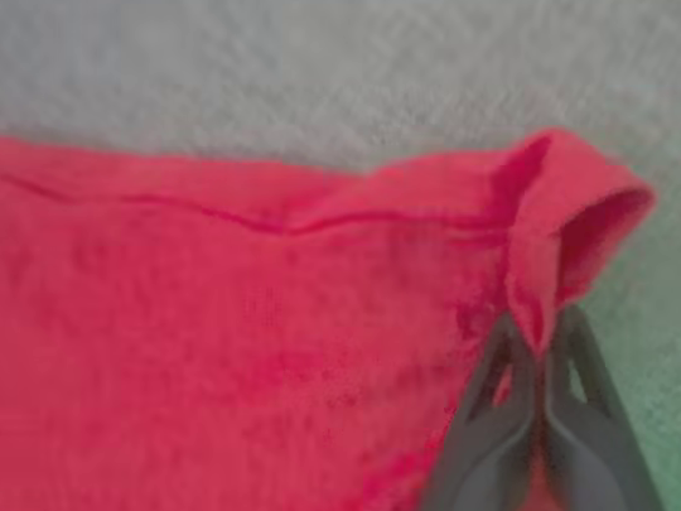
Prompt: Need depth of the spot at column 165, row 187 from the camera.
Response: roughly 131 mm

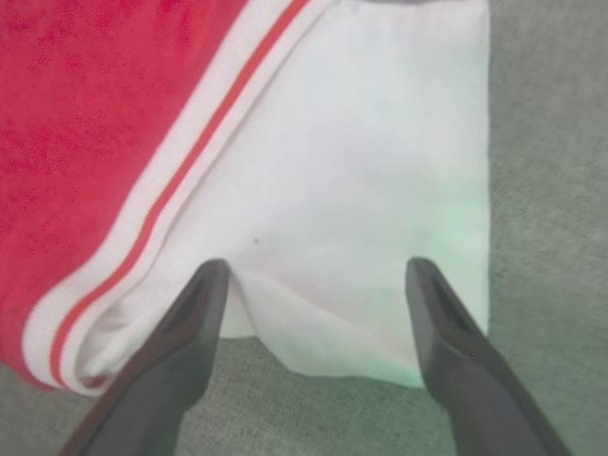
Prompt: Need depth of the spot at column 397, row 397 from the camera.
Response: roughly 136 mm

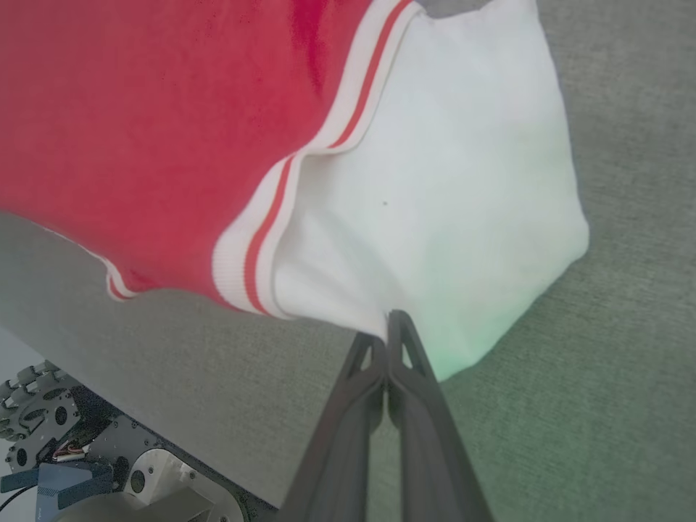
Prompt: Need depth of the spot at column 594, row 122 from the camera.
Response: roughly 122 mm

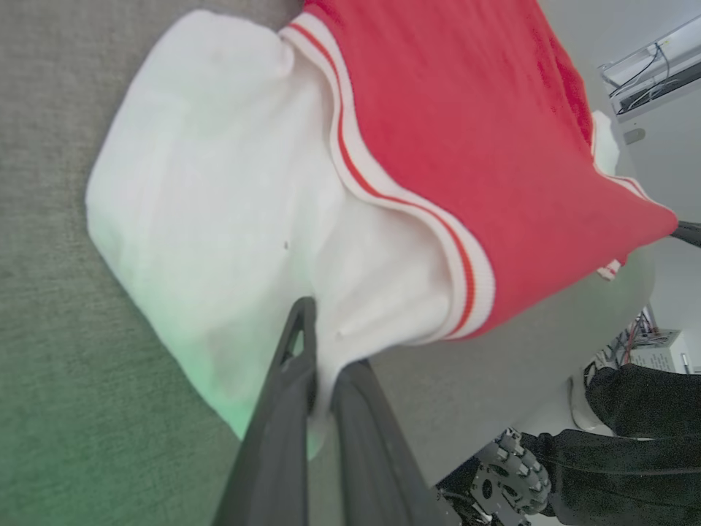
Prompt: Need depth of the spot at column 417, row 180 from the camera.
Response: roughly 175 mm

